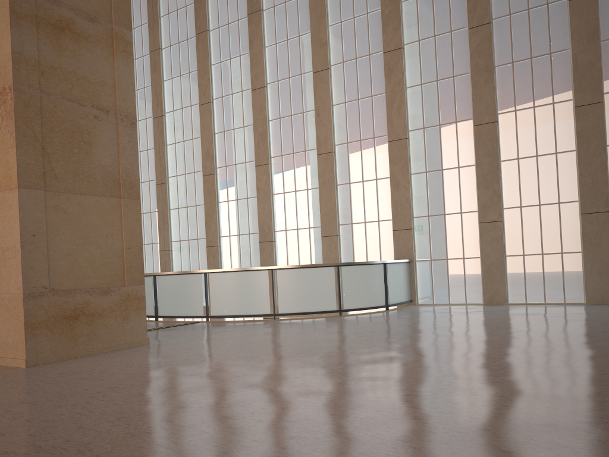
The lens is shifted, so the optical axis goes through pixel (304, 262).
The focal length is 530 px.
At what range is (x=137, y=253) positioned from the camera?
12684 mm

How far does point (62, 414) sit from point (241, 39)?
21957 millimetres

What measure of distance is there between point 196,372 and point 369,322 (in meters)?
7.17

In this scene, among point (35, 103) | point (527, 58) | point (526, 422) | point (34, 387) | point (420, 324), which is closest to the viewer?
point (526, 422)

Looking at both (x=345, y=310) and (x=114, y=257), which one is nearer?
(x=114, y=257)

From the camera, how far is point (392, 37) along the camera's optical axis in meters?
20.5

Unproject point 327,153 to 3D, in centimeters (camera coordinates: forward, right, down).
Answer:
(2216, 96, -460)

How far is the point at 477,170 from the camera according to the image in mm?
18889

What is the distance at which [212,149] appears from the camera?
2556 cm

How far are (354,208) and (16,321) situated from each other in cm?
1411

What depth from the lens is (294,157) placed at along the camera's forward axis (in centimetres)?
2322

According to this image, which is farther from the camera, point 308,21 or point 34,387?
point 308,21

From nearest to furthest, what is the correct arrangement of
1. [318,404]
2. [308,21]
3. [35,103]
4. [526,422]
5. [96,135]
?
1. [526,422]
2. [318,404]
3. [35,103]
4. [96,135]
5. [308,21]

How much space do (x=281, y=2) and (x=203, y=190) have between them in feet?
30.6

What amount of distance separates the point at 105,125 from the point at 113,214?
6.71 feet

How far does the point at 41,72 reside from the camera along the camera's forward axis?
10.9 m

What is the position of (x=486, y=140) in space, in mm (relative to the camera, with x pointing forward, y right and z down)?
(18707, 6458, -4366)

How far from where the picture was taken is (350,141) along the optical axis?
21697mm

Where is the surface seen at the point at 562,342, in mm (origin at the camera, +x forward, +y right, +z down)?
(9945, 4883, 1500)

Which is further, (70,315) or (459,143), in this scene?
(459,143)

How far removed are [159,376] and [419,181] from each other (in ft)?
46.8

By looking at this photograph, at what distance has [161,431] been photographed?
221 inches

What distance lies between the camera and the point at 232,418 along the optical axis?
596cm
